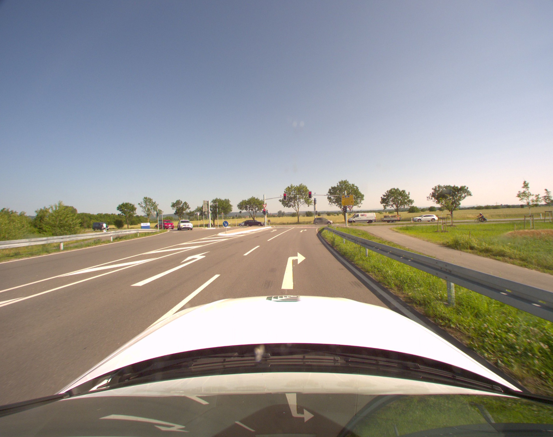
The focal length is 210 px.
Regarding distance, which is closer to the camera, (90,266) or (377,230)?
(90,266)

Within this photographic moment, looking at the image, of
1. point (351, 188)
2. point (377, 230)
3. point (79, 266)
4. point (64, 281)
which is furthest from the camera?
point (351, 188)

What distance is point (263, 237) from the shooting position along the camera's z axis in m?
17.1

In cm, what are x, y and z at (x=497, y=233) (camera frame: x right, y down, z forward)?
(2236, 162, 2127)

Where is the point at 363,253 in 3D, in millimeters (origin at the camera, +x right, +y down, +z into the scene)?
(3174, 1382, 7954)

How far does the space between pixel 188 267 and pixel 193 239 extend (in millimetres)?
10156

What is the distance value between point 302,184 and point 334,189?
9790 mm

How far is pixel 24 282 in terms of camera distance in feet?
17.2

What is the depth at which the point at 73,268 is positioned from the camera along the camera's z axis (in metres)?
6.73

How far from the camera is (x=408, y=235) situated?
71.9 ft

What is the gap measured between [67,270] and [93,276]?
1591 mm

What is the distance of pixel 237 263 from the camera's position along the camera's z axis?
697 centimetres

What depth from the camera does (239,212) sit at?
67.1 metres

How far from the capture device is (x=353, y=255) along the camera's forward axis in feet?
24.4

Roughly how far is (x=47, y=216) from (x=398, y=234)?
46942 mm

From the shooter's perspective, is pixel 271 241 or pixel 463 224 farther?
pixel 463 224

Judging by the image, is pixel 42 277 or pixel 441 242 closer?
pixel 42 277

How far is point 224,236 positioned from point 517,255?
2012 centimetres

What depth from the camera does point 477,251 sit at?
1406 centimetres

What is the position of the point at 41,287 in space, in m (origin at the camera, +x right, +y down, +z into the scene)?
(-5.50, 1.60, 4.75)

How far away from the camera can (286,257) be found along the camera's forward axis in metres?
8.16

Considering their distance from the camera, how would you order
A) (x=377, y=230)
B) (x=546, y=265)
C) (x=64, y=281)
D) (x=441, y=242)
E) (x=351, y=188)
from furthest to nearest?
1. (x=351, y=188)
2. (x=377, y=230)
3. (x=441, y=242)
4. (x=546, y=265)
5. (x=64, y=281)

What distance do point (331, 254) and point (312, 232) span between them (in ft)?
49.0
